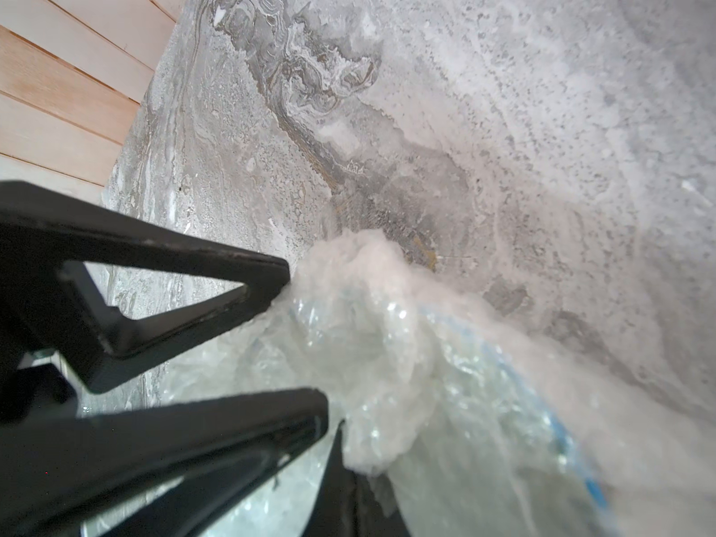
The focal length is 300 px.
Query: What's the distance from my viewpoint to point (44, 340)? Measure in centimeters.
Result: 8.4 centimeters
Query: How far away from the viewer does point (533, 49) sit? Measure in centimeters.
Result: 12.4 centimeters
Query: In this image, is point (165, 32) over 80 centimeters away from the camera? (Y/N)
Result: N
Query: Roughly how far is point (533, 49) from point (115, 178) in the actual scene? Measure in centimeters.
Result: 46.8 centimeters
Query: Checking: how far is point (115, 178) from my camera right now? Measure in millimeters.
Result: 386 millimeters
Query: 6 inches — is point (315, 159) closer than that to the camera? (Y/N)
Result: N
